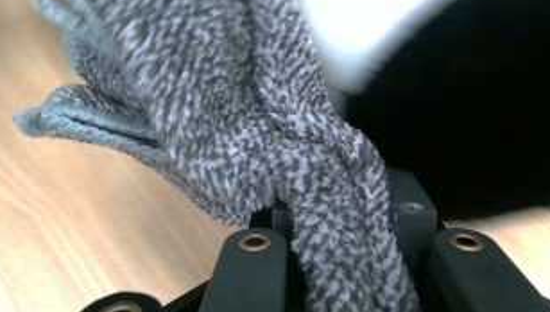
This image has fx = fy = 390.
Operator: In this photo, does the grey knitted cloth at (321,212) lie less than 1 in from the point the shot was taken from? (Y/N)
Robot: N
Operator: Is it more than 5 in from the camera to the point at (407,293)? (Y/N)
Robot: N
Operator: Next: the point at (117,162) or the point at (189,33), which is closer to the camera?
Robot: point at (189,33)
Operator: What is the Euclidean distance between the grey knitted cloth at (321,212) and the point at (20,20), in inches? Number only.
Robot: 8.5
